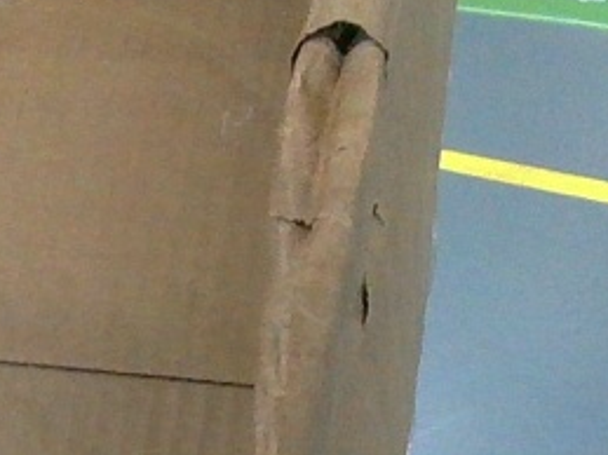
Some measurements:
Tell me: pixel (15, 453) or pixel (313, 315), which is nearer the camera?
Pixel (313, 315).

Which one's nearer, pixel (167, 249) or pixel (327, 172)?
Pixel (327, 172).

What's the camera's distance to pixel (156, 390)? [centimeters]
27.0 cm.

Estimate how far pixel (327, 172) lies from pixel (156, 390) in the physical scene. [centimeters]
19.8 cm.

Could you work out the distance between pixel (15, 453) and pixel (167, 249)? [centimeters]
7.8 cm.

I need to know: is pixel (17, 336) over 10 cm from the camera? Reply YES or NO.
YES.

